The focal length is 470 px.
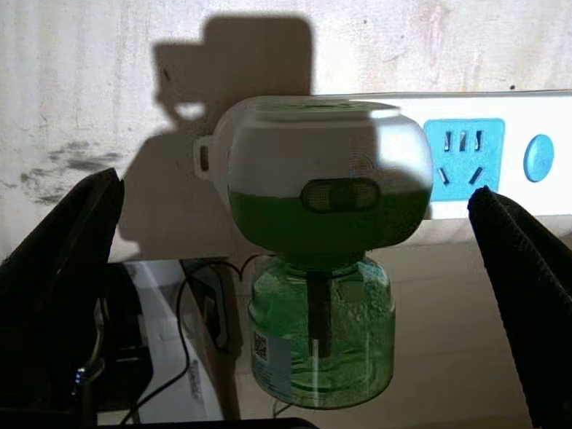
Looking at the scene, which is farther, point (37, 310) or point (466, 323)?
point (466, 323)

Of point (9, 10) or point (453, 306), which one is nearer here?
point (9, 10)

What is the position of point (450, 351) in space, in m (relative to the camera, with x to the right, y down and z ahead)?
(0.400, 0.335, 1.167)

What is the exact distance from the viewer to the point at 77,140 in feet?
0.680

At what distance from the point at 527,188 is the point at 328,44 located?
4.12 inches

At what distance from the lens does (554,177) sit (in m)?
0.201

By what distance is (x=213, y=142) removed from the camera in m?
0.203

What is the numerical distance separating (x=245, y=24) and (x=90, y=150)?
0.090 metres

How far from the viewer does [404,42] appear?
0.212 meters

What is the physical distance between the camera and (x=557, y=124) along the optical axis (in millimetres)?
195

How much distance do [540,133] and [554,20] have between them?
5.9cm

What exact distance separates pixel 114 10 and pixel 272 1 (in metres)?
0.069

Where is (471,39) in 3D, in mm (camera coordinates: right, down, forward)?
(82, -78, 213)

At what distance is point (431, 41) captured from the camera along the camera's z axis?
0.697 ft

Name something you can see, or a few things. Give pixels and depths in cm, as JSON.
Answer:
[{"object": "round blue button", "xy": [539, 158], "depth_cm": 19.7}]

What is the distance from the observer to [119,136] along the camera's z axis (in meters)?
0.209

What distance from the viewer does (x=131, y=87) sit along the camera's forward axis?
8.08 inches

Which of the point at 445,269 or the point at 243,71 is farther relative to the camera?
the point at 445,269
